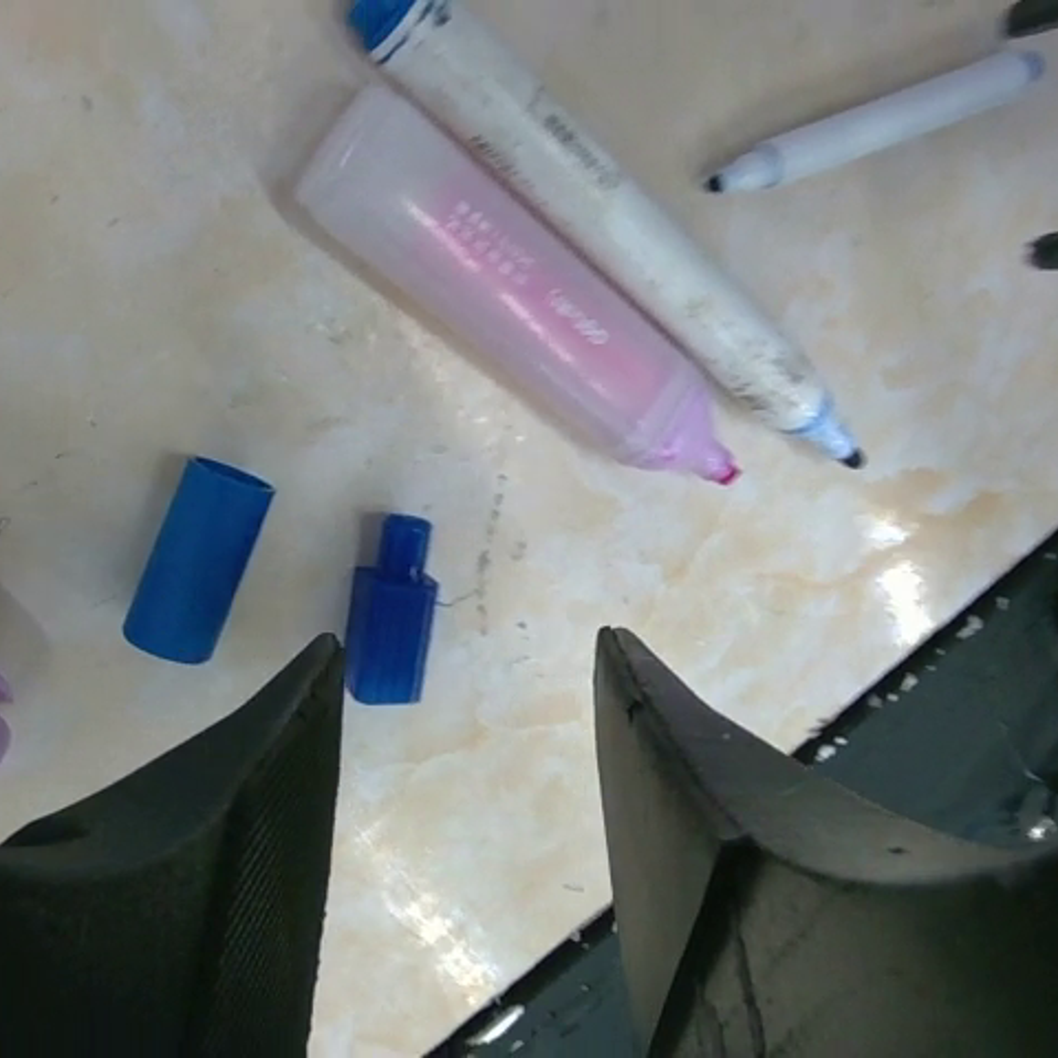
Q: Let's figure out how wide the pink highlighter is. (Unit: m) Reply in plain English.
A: Just about 0.023m.
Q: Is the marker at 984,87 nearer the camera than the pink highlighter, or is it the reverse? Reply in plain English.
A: Pretty sure it's the pink highlighter.
